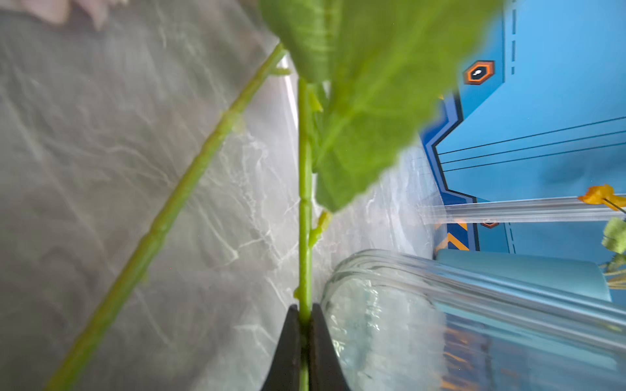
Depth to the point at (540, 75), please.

36.6 centimetres

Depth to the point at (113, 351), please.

6.5 centimetres

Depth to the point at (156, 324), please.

7.4 centimetres

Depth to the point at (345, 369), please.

14.0 centimetres

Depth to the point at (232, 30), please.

11.2 centimetres

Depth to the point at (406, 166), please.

35.7 centimetres

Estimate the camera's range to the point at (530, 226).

61.3 centimetres

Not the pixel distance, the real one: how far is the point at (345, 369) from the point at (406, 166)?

29.5 centimetres

